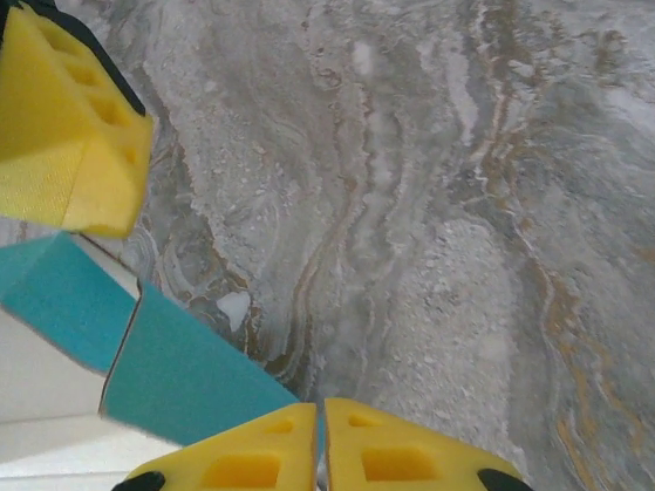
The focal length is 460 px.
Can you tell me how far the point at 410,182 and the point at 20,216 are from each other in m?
0.18

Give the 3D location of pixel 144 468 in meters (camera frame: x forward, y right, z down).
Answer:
(0.066, -0.027, 0.033)

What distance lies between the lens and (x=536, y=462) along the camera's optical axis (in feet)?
0.56

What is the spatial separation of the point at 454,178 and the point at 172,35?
282 mm

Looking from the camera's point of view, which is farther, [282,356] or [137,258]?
[137,258]

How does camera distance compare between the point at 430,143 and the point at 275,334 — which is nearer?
the point at 275,334

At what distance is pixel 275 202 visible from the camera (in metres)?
0.26

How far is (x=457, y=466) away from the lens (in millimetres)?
65

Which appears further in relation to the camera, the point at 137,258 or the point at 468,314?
the point at 137,258

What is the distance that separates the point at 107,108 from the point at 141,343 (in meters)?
0.06

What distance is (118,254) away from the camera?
0.28 metres

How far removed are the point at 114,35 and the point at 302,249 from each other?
0.31 meters

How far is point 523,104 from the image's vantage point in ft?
0.80

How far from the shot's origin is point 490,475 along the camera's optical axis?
0.204 ft

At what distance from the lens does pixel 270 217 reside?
0.854 feet

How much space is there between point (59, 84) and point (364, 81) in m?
0.21

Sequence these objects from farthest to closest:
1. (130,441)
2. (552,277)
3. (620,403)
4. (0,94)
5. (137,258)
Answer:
(137,258), (130,441), (552,277), (620,403), (0,94)

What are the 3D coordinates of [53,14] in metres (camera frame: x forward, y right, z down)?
(0.124, -0.076, -0.064)

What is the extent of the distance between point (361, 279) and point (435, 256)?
37mm

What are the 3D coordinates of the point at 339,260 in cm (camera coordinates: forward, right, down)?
(23.4, 0.6, 0.8)

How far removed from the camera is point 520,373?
18.5cm

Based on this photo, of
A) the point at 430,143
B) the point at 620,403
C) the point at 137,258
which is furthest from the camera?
the point at 137,258

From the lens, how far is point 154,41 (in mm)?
385
